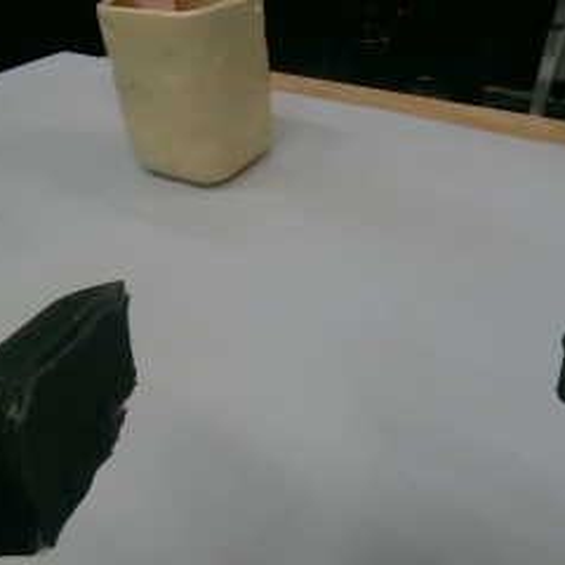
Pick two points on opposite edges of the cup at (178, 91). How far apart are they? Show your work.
Actual size: about 9.9 cm
Endpoints: (118, 94), (268, 87)
Size in pixels = sqrt((268 - 118)^2 + (94 - 87)^2) = 150 px
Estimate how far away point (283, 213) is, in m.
0.322
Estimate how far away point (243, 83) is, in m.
0.329
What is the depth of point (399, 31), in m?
1.852
